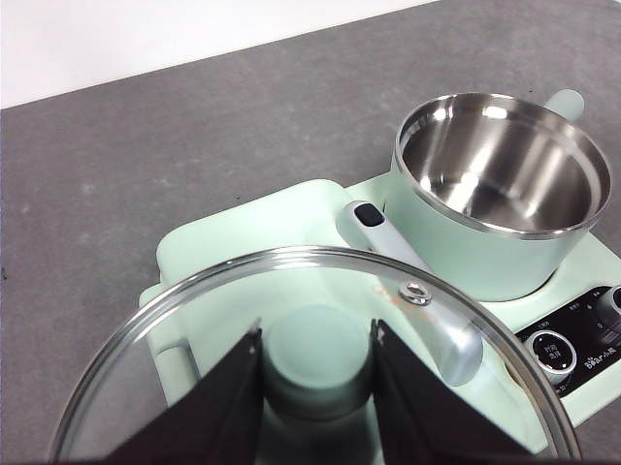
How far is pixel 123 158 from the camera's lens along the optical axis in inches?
20.54

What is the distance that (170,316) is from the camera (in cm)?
16.1

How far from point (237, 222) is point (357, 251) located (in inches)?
7.48

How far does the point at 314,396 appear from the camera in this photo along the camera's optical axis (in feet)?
0.311

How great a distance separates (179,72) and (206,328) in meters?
0.567

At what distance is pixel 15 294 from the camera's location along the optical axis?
1.325 feet

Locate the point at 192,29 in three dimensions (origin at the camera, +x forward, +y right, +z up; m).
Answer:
(0.626, -0.177, 0.288)

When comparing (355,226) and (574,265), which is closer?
(355,226)

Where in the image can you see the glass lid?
(194, 340)

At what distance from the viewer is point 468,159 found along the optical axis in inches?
16.30

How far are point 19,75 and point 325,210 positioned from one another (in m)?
0.465

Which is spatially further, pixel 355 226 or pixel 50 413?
pixel 50 413

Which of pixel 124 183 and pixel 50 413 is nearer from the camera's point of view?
pixel 50 413

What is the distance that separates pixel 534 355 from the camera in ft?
0.987

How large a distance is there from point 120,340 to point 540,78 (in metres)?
0.697

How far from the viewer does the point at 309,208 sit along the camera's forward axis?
1.193 ft

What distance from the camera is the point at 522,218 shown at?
0.407 metres

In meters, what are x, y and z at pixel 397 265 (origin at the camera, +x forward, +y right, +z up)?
(0.177, 0.032, -0.013)
